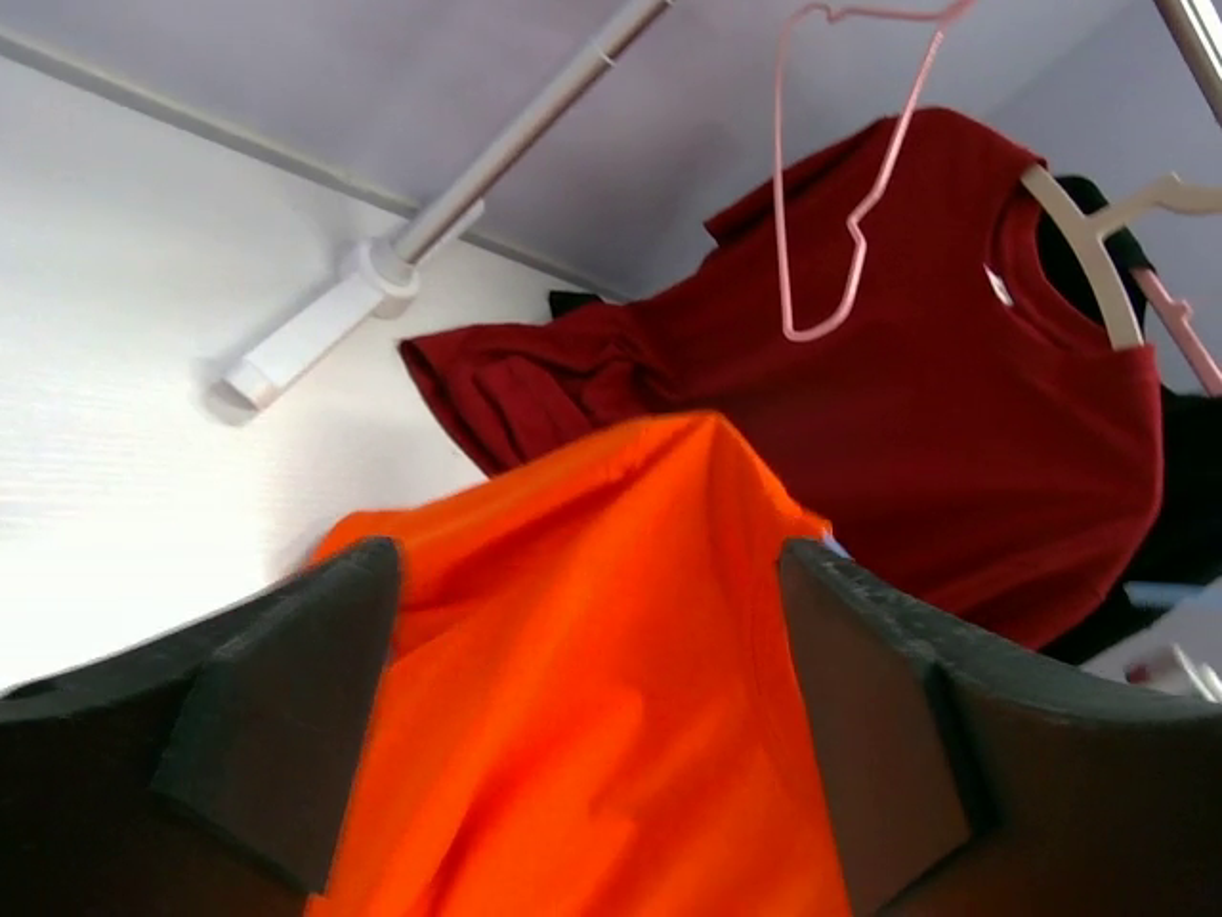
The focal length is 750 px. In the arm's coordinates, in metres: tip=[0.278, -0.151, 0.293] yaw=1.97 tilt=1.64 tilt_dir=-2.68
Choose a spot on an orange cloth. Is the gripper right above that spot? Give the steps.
Orange cloth: at (617, 558)
Spot straight below the gripper: (123, 875)
Offset right in the picture ≈ 0.133 m
Offset up in the picture ≈ 0.143 m
Picture right, in the arm's axes = (cos(yaw), sin(yaw)) = (cos(1.97), sin(1.97)) = (-0.389, 0.921)
Picture up, in the arm's axes = (-sin(yaw), cos(yaw)) = (-0.921, -0.389)
Move = offset right × picture right + offset up × picture up = 0.133 × (-0.389, 0.921) + 0.143 × (-0.921, -0.389) = (-0.183, 0.067) m
Goal = tip + move = (0.278, -0.151) + (-0.183, 0.067) = (0.095, -0.084) m
Length of the move = √((-0.183)² + 0.067²) = 0.195 m
Lined up (within 0.02 m)? 0.195 ≥ 0.02, so no
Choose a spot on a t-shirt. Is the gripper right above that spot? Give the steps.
T-shirt: at (969, 428)
Spot straight below the gripper: (123, 875)
Offset right in the picture ≈ 0.326 m
Offset up in the picture ≈ 0.274 m
Picture right, in the arm's axes = (cos(yaw), sin(yaw)) = (cos(1.97), sin(1.97)) = (-0.389, 0.921)
Picture up, in the arm's axes = (-sin(yaw), cos(yaw)) = (-0.921, -0.389)
Move = offset right × picture right + offset up × picture up = 0.326 × (-0.389, 0.921) + 0.274 × (-0.921, -0.389) = (-0.379, 0.194) m
Goal = tip + move = (0.278, -0.151) + (-0.379, 0.194) = (-0.101, 0.043) m
Length of the move = √((-0.379)² + 0.194²) = 0.426 m
Lined up (within 0.02 m)? 0.426 ≥ 0.02, so no
